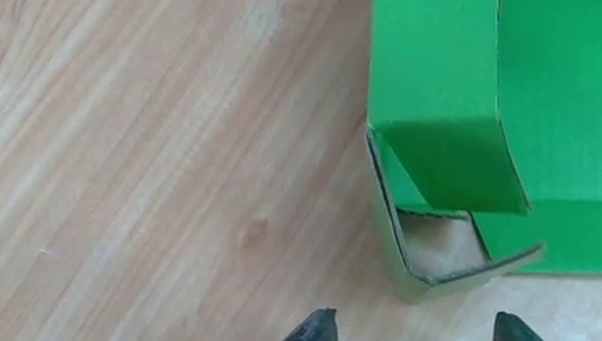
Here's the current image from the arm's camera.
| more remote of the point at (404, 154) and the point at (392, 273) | The point at (392, 273). |
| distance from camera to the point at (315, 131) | 20.5 cm. |
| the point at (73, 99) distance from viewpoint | 21.7 cm. |
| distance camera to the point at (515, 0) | 20.4 cm. |
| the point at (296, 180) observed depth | 20.2 cm. |
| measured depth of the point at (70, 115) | 21.6 cm. |
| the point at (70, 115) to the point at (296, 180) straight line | 6.8 cm. |
